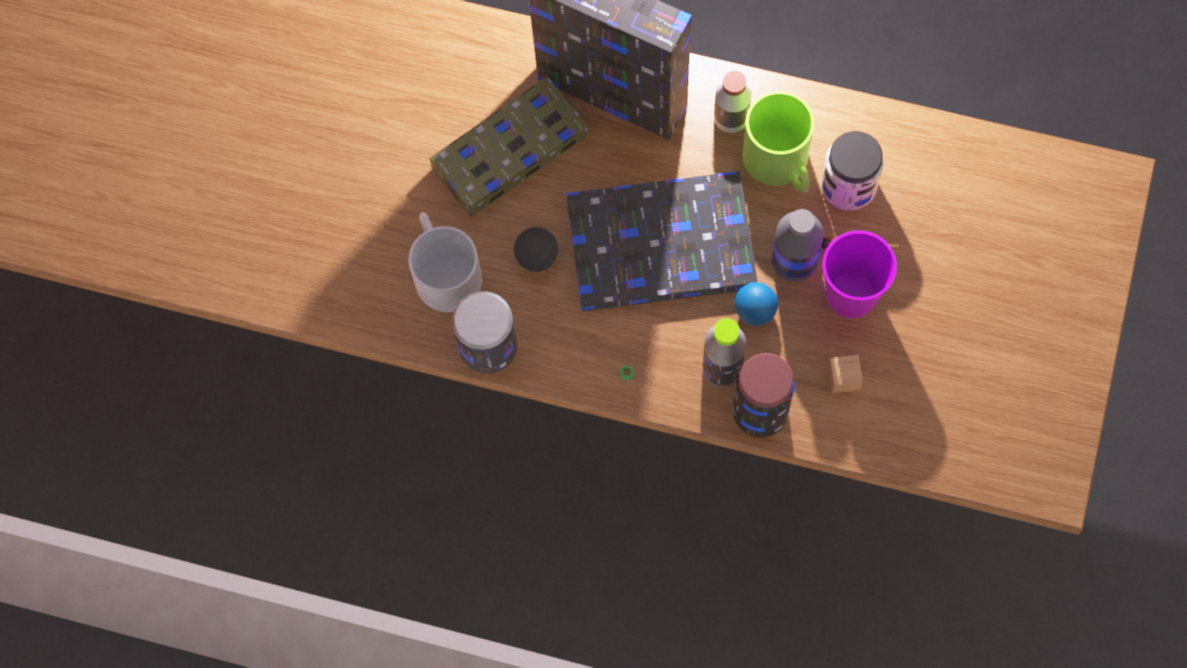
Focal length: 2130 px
Question: Where along the depth axis is the bottle @ column 797, row 246, counting from the camera? Answer in a sentence.
Answer: The depth of the bottle @ column 797, row 246 is 2.61 m.

Question: Where along the depth axis is the jar @ column 852, row 171, counting from the camera? Answer in a sentence.
Answer: The depth of the jar @ column 852, row 171 is 2.64 m.

Question: Where along the depth axis is the cup @ column 857, row 272, counting from the camera? Answer in a sentence.
Answer: The depth of the cup @ column 857, row 272 is 2.70 m.

Question: Where along the depth axis is the box @ column 617, row 57, counting from the camera? Answer in a sentence.
Answer: The depth of the box @ column 617, row 57 is 2.61 m.

Question: Where along the depth axis is the surface at column 580, row 228, counting from the camera? Answer in a sentence.
Answer: The depth of the surface at column 580, row 228 is 2.71 m.

Question: Where along the depth axis is the surface at column 758, row 467, counting from the camera? Answer in a sentence.
Answer: The depth of the surface at column 758, row 467 is 3.29 m.

Question: Depth to the surface at column 746, row 109, please. Answer in a sentence.
Answer: Seen from the camera, the surface at column 746, row 109 lies at a depth of 2.72 m.

Question: How far into the scene is the surface at column 821, row 246, counting from the camera? Answer in a sentence.
Answer: The distance from the camera to the surface at column 821, row 246 is 2.64 m.

